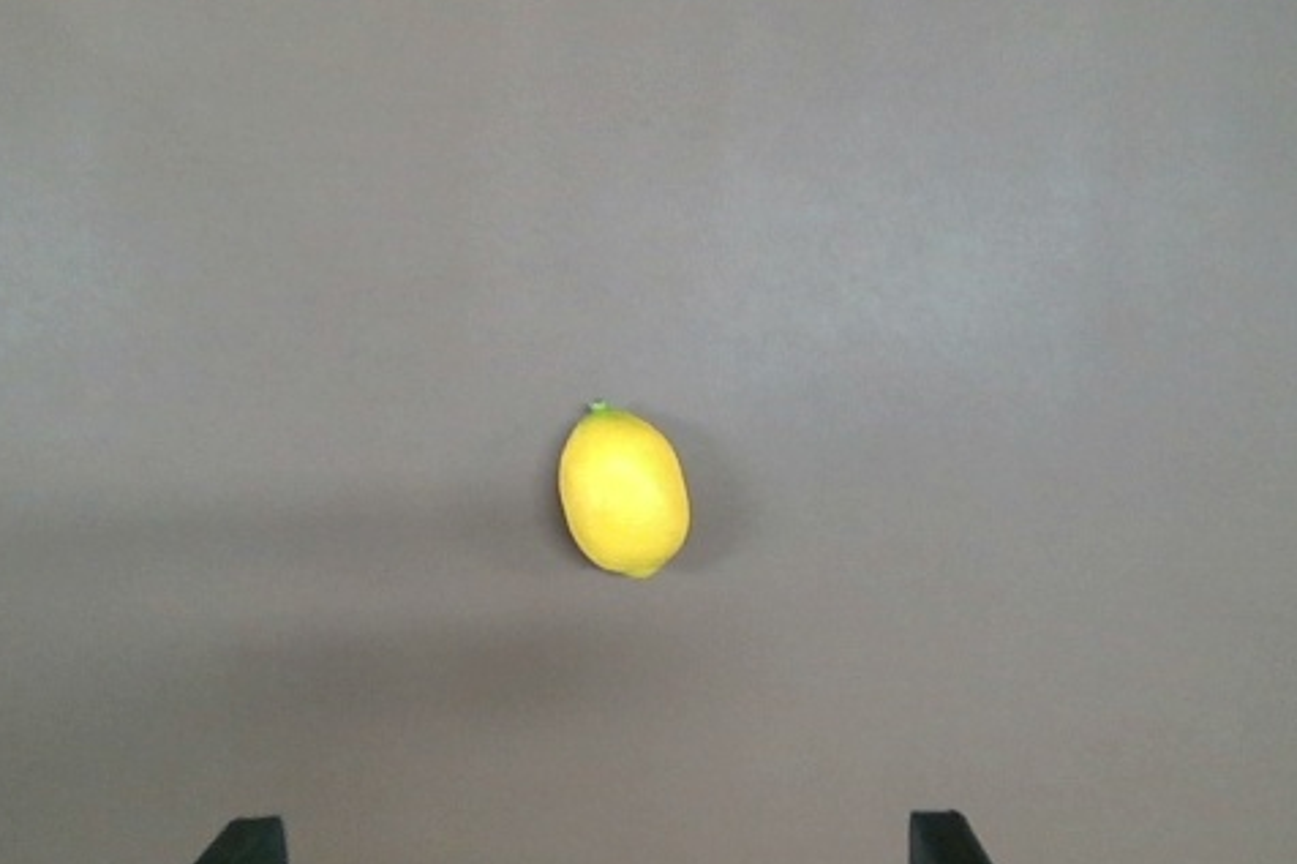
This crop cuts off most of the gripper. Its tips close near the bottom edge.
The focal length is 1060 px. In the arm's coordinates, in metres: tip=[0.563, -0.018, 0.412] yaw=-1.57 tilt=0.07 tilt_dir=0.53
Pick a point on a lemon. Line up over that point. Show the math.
Lemon: at (625, 494)
Where the gripper would land: (668, 518)
Offset right in the picture ~ -0.021 m
Offset up in the picture ~ 0.013 m
Picture right, in the arm's axes = (cos(yaw), sin(yaw)) = (cos(-1.57), sin(-1.57)) = (0.001, -1.000)
Picture up, in the arm's axes = (-sin(yaw), cos(yaw)) = (1.000, 0.001)
Move = offset right * picture right + offset up * picture up = -0.021 * (0.001, -1.000) + 0.013 * (1.000, 0.001) = (0.013, 0.021) m
New position = tip + move = (0.563, -0.018) + (0.013, 0.021) = (0.576, 0.003) m
Length of the move = sqrt(0.013**2 + 0.021**2) = 0.025 m
Lined up before moving (within 0.02 m)? 0.025 >= 0.02, so no
